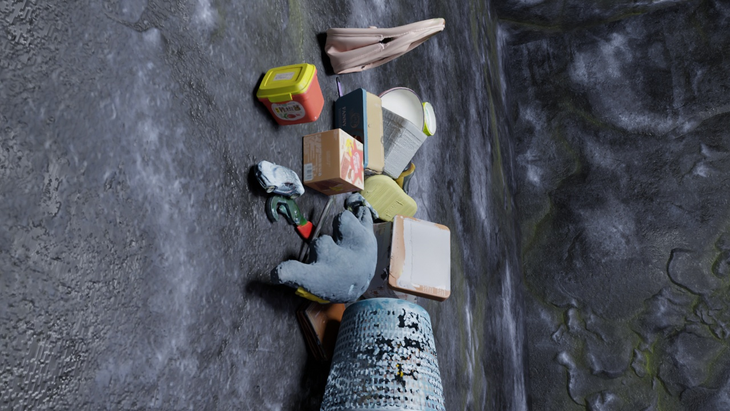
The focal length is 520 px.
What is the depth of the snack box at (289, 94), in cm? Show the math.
Edge pixels: (256, 95), (322, 95)
Physical size across the line of sight ≈ 10.9 cm
Apparent size = 322 - 256 = 66 px
Distance from the camera = focal length * physical size / apparent size = 520 * 10.9 / 66 = 85.9 cm
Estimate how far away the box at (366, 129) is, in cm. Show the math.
Edge pixels: (362, 88), (366, 174)
Physical size across the line of sight ≈ 17.3 cm
Apparent size = sqrt((366 - 362)^2 + (174 - 88)^2) = 86 px
Distance from the camera = focal length * physical size / apparent size = 520 * 17.3 / 86 = 104.6 cm
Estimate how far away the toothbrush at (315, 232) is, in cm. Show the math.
Edge pixels: (333, 198), (298, 261)
Physical size across the line of sight ≈ 12.2 cm
Apparent size = sqrt((333 - 298)^2 + (261 - 198)^2) = 72 px
Distance from the camera = focal length * physical size / apparent size = 520 * 12.2 / 72 = 88.1 cm
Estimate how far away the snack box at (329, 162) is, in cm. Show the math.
Edge pixels: (334, 129), (333, 195)
Physical size across the line of sight ≈ 12.0 cm
Apparent size = sqrt((334 - 333)^2 + (195 - 129)^2) = 66 px
Distance from the camera = focal length * physical size / apparent size = 520 * 12.0 / 66 = 94.5 cm
